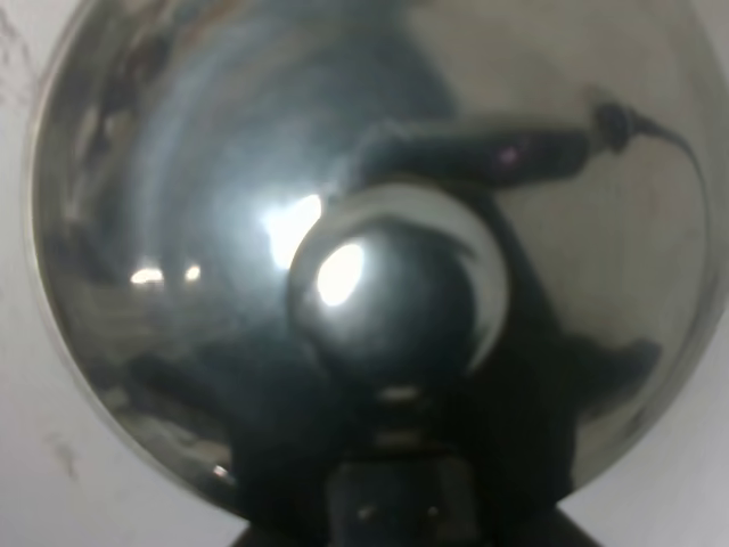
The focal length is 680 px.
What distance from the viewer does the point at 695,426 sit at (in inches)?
10.65

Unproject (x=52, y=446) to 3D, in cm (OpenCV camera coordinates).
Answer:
(-9.2, 5.0, 20.6)

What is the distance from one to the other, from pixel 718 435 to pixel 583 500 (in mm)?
60

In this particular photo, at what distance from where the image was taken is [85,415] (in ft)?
0.673

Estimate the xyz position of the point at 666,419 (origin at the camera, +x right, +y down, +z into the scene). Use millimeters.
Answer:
(116, 54, 265)

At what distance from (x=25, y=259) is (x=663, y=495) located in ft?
0.821

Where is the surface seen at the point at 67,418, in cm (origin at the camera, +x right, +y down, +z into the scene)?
(-8.7, 4.1, 20.4)

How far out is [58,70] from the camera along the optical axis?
164 mm

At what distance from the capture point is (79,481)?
0.212m

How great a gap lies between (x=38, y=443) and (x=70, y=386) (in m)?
0.021

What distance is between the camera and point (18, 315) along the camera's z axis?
18.9 centimetres

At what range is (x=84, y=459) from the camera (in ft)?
0.690

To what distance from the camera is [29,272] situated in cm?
18.3

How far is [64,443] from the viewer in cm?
20.7

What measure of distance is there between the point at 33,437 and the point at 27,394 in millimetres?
14

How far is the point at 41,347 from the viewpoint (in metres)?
0.194

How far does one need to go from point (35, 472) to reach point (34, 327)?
48 mm
